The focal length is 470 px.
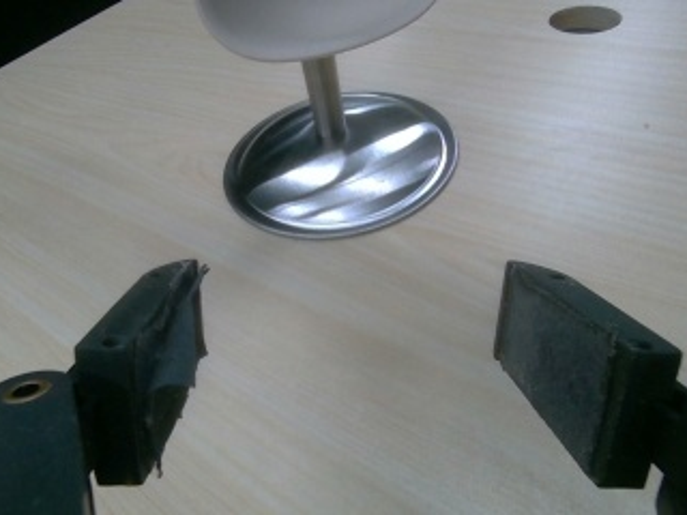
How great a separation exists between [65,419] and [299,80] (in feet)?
1.176

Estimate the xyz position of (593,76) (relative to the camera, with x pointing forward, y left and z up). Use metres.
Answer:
(0.321, -0.165, 0.120)

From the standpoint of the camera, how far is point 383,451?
0.583 feet

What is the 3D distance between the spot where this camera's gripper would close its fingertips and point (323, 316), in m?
0.110

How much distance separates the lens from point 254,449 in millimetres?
183

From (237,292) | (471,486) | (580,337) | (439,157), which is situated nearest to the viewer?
(580,337)

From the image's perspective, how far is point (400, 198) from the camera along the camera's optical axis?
0.854ft

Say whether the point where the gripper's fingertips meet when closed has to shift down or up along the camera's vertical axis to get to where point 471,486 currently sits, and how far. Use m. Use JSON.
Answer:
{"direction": "down", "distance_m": 0.074}

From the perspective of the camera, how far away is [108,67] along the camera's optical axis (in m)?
0.447

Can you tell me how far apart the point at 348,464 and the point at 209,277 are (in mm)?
122

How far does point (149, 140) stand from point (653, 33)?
375 mm

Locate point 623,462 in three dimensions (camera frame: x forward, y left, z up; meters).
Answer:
(0.074, -0.042, -0.031)

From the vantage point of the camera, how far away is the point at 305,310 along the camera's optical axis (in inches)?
8.84

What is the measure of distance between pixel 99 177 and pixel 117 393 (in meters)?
0.304

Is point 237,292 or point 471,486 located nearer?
point 471,486

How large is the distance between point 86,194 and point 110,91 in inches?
6.06

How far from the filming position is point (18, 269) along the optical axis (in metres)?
0.269

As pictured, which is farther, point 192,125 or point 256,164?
point 192,125

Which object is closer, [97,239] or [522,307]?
[522,307]

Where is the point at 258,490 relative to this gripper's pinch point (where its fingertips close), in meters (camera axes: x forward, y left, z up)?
(0.060, 0.032, -0.081)

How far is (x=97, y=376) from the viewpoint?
2.51 inches

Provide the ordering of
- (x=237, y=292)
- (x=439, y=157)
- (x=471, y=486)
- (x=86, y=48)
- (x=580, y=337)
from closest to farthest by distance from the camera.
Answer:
(x=580, y=337)
(x=471, y=486)
(x=237, y=292)
(x=439, y=157)
(x=86, y=48)

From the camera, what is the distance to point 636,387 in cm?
7.0

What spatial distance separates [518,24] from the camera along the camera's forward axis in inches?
15.21

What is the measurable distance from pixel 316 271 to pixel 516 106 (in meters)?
0.178

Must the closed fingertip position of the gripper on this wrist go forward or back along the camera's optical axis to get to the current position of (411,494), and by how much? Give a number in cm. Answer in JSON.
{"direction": "forward", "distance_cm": 5.4}

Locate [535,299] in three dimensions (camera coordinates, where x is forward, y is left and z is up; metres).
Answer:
(0.090, -0.035, -0.008)
